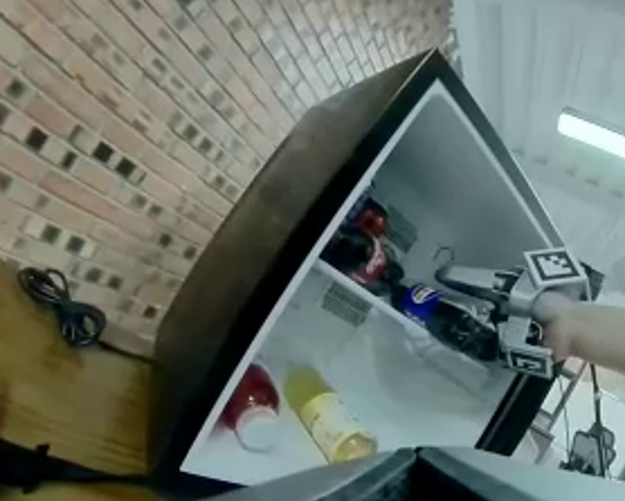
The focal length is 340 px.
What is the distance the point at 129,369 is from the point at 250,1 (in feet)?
3.21

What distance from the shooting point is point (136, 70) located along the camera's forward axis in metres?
0.81

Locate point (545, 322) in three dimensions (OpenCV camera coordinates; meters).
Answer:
(0.263, 0.082, 0.321)

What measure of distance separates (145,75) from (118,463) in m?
0.88

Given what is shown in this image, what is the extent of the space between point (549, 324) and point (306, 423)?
339 millimetres

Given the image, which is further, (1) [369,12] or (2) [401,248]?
(1) [369,12]

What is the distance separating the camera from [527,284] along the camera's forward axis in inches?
13.40

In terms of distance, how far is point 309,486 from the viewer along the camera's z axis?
7.8 cm

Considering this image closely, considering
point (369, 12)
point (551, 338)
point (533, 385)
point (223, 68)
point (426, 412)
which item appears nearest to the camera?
point (551, 338)

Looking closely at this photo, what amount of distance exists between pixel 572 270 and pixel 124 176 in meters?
1.04

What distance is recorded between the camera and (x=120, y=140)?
2.861ft

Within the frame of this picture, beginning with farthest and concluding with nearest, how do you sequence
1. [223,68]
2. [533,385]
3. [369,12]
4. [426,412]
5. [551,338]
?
[369,12], [223,68], [426,412], [533,385], [551,338]

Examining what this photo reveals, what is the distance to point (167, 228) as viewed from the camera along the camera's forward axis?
107.6 centimetres

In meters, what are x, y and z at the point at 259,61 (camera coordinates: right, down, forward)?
(-0.183, -0.581, 1.018)

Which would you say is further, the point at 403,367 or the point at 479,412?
the point at 403,367

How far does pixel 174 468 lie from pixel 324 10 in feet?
4.22

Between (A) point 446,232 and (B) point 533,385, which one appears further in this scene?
(A) point 446,232

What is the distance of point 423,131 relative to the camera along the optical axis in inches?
14.43

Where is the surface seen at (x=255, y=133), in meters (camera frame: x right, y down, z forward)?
(-0.197, -0.385, 1.132)

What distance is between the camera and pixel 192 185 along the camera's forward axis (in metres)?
1.07

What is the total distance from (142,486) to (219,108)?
977 mm

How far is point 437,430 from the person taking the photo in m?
0.47

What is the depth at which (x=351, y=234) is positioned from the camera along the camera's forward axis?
1.230ft
